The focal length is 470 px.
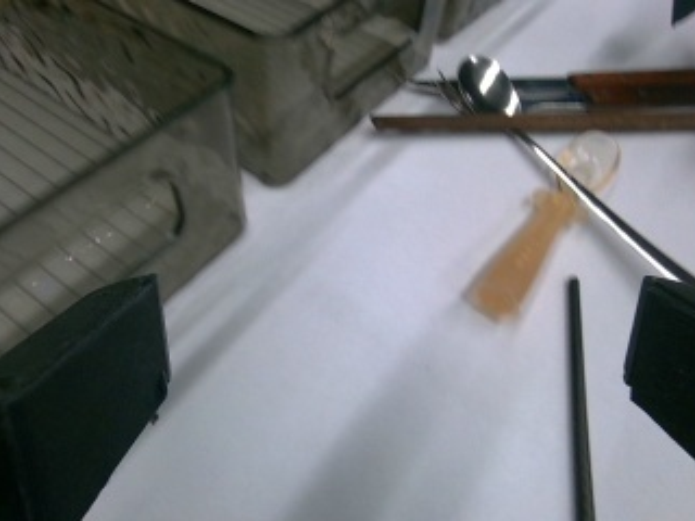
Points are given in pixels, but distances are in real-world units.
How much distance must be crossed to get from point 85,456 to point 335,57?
0.181m

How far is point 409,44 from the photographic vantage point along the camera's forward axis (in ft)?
0.847

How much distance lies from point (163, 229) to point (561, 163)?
203 millimetres

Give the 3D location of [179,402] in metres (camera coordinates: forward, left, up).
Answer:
(0.165, 0.059, -0.050)

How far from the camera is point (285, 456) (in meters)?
0.158

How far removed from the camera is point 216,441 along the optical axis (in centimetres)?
15.9

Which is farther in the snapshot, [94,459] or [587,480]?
[587,480]

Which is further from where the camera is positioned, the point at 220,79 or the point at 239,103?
the point at 239,103

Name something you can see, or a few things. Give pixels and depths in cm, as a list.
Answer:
- amber spoon (533, 246): 20.6 cm
- black chopstick (576, 400): 17.7 cm
- metal spoon (565, 196): 23.0 cm

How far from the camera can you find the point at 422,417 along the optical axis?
0.170 meters

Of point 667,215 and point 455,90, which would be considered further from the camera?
point 455,90

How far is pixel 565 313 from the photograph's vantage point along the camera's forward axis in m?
0.201

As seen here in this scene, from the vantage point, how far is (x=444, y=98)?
0.278 m

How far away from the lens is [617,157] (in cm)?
23.9

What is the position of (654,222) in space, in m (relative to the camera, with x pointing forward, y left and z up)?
(0.238, -0.158, 0.020)

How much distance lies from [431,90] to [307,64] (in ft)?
0.377

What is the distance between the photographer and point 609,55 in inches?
12.94
